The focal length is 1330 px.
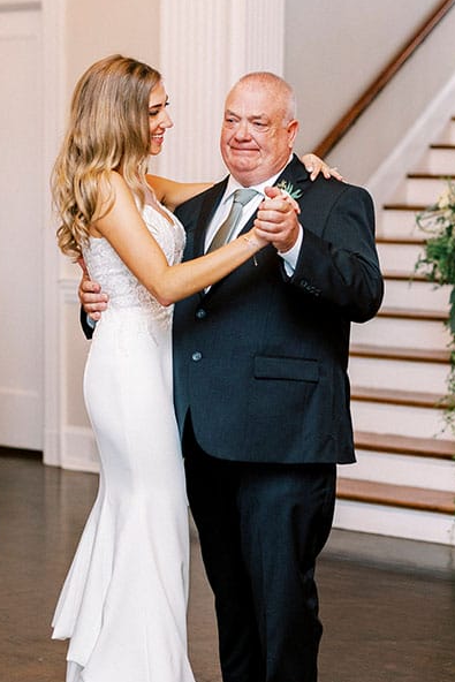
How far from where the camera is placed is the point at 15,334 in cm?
798

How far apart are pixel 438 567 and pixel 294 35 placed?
3.25m

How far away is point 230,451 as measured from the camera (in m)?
3.32

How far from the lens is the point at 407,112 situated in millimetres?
8470

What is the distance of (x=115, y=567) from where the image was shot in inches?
132

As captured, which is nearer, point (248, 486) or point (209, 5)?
point (248, 486)

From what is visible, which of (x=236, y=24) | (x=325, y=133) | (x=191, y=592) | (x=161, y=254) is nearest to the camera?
(x=161, y=254)

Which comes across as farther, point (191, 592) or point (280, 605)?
point (191, 592)

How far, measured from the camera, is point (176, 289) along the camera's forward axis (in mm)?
3158

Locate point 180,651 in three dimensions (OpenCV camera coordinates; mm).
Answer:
(-118, 779, 3327)

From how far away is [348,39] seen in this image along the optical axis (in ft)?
25.7

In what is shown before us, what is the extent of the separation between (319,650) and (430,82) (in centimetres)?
510

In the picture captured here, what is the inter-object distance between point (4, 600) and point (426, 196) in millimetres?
4328

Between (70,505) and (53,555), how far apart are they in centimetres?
96

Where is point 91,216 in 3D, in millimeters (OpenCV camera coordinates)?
(-331, -305, 3253)

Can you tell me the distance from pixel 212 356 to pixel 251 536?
19.0 inches

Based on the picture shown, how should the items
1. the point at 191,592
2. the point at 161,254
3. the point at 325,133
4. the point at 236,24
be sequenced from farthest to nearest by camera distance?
the point at 325,133, the point at 236,24, the point at 191,592, the point at 161,254

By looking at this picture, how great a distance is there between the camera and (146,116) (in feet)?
10.8

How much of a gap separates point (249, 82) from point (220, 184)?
0.45 m

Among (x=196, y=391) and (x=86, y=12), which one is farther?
(x=86, y=12)

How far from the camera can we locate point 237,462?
3.42 m

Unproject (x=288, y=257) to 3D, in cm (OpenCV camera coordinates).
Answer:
(14, -19, 308)

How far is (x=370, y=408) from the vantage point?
259 inches
